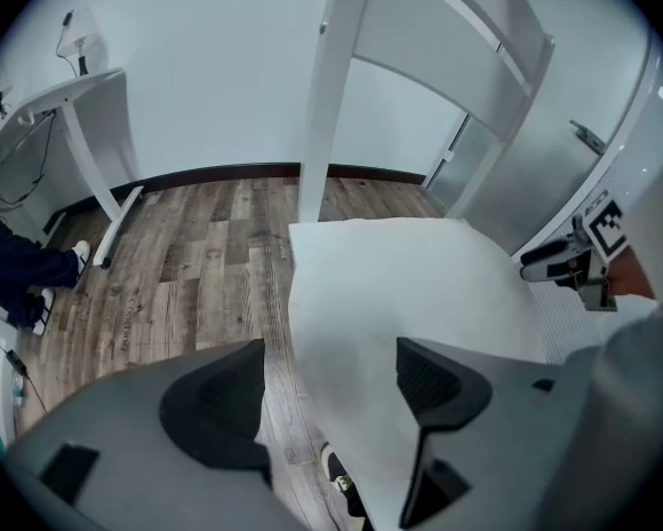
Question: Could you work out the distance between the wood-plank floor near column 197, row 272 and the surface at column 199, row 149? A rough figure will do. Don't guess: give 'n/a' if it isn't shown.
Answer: around 776 millimetres

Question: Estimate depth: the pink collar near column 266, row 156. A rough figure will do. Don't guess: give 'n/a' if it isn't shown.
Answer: n/a

